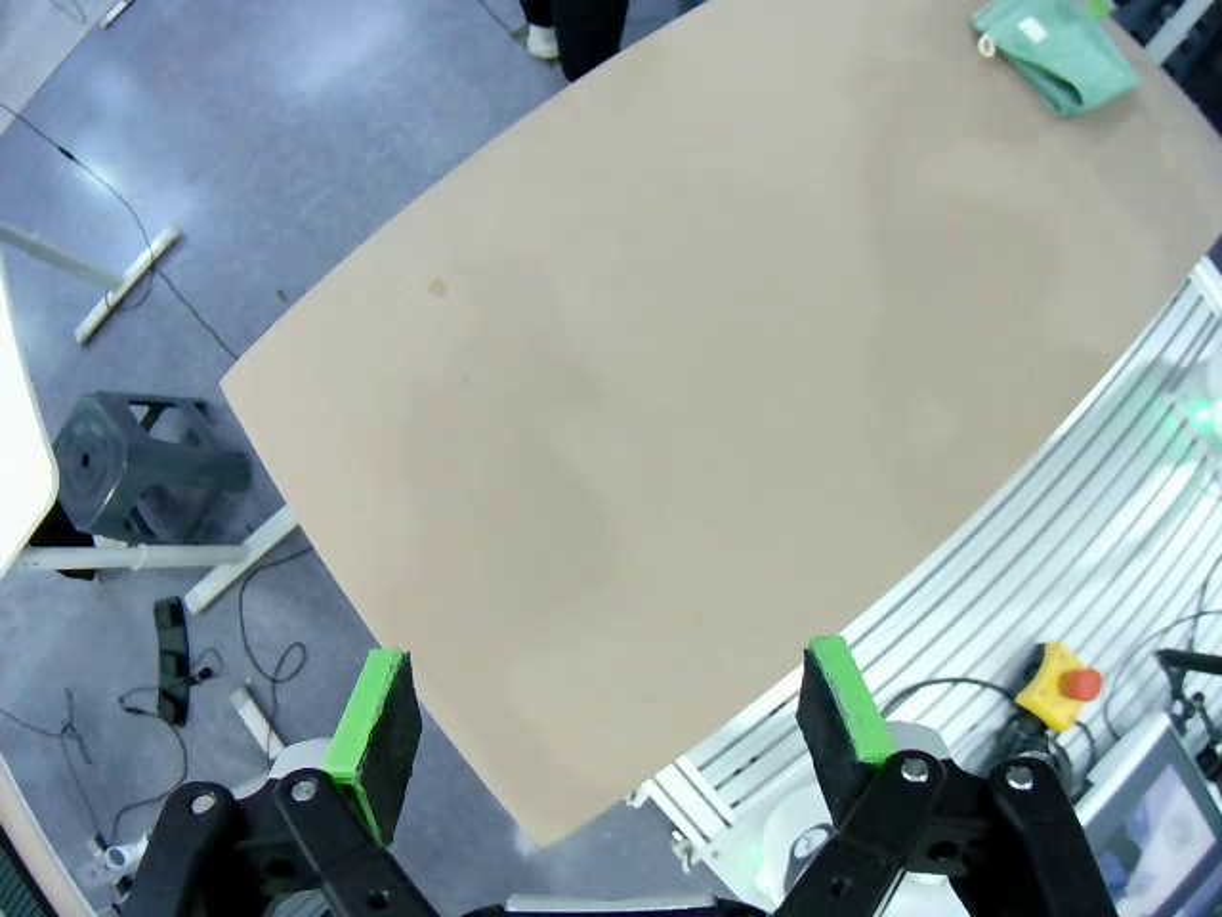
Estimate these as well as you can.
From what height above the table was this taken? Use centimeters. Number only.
61.5
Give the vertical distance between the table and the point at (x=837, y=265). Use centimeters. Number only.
0.0
